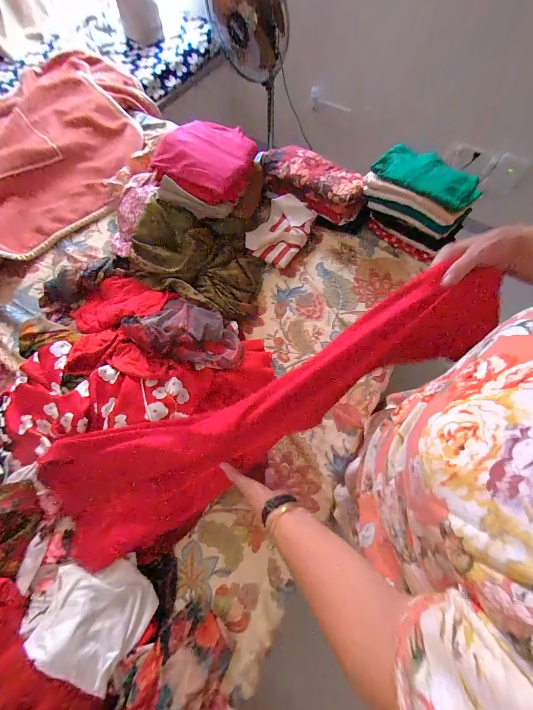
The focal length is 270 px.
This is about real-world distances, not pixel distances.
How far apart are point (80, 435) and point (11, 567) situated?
22.8 centimetres

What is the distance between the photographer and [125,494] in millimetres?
528

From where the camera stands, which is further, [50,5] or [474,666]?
[50,5]

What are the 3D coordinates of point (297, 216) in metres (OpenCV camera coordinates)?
(0.092, -0.414, 0.800)

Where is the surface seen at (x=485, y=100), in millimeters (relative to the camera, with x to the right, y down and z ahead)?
(860, -999, 1049)

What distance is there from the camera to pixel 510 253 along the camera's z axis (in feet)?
1.234

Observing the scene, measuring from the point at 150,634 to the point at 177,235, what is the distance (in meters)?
0.853

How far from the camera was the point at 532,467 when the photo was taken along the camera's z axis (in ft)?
0.506

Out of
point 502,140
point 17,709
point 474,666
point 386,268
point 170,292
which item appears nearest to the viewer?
point 474,666

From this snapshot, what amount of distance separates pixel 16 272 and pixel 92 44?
1.209 meters

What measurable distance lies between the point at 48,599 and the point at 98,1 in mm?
2212

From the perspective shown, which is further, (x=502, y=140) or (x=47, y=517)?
(x=502, y=140)

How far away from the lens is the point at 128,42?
1.203 m

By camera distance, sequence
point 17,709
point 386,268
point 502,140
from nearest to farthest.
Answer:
point 17,709 → point 386,268 → point 502,140

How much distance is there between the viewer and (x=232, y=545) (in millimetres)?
551

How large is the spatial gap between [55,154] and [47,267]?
1.287 ft

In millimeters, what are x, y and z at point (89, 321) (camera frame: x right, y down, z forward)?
(-448, -85, 678)

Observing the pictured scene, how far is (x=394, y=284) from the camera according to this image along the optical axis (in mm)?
759

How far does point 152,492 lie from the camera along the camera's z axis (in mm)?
541

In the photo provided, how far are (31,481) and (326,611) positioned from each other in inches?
21.53

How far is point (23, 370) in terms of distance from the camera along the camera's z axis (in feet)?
2.041

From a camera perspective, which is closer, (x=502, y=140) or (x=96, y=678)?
(x=96, y=678)

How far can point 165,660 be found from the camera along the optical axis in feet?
1.462
